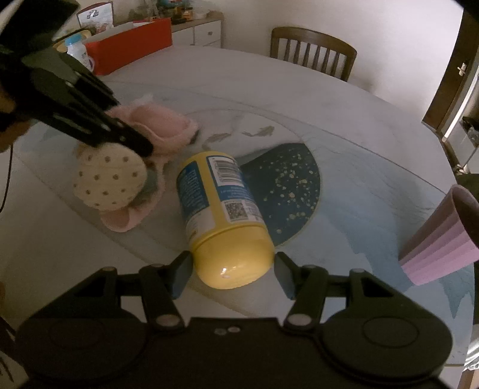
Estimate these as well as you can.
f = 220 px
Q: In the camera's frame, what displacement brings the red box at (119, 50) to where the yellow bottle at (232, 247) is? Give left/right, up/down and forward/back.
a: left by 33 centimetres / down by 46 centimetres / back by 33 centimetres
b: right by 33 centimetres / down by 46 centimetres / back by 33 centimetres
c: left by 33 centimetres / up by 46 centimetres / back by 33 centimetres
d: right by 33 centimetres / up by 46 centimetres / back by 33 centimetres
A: b
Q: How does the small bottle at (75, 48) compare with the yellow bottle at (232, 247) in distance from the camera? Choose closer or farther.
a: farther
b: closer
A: a
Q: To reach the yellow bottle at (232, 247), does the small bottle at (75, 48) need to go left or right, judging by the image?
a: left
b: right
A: b
